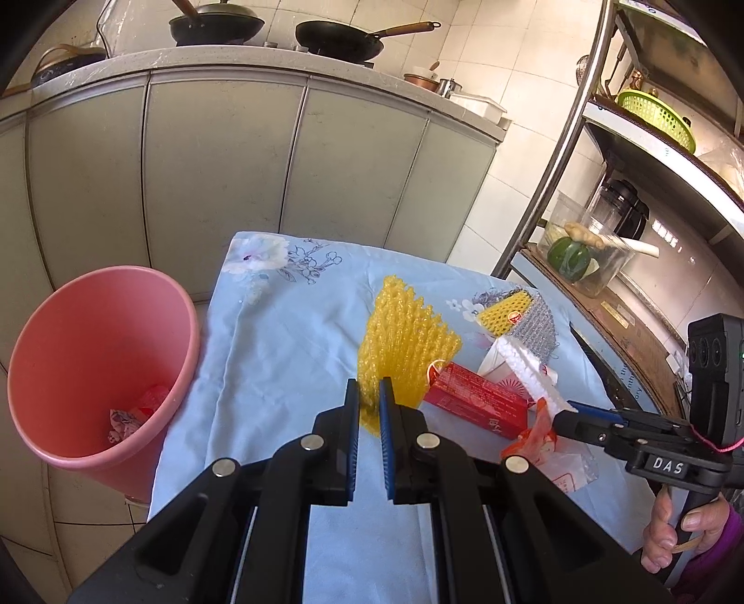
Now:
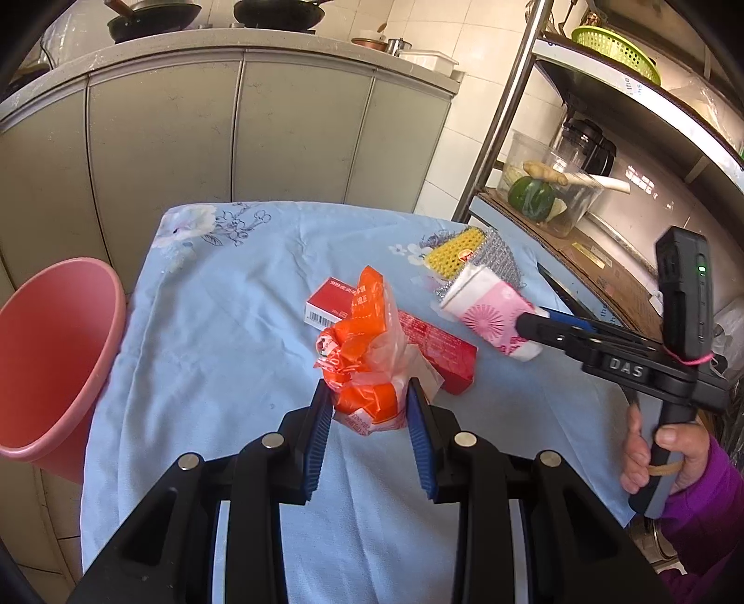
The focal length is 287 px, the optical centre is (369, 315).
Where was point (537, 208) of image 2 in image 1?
[573, 268]
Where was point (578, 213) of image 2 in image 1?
[610, 274]
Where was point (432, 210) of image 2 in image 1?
[470, 255]
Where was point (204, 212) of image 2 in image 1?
[277, 244]
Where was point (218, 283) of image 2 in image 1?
[296, 321]
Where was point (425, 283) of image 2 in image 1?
[477, 339]
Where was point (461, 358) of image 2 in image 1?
[510, 412]
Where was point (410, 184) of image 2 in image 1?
[450, 227]
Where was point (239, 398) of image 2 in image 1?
hidden
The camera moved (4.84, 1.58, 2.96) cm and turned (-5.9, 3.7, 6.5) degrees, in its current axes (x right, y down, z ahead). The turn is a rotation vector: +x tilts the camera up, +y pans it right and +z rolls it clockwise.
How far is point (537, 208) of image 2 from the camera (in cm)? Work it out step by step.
In image 1: (573, 268)
Lens distortion: too large to triangulate
Estimated depth ≈ 45.8 cm
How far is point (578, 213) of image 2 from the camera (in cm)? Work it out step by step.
In image 1: (610, 274)
Lens distortion: too large to triangulate
Estimated depth ≈ 45.5 cm
